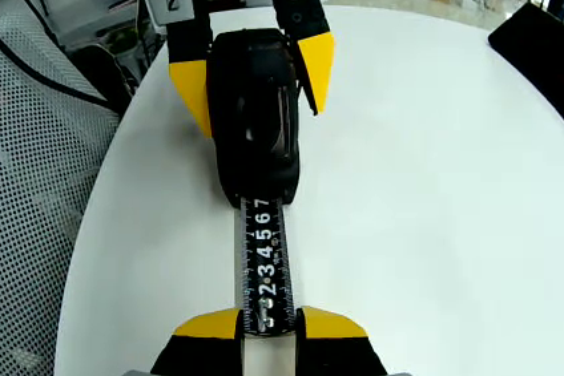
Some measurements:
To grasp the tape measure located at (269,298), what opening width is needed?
2.2 centimeters
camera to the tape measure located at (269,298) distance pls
12.1 centimeters
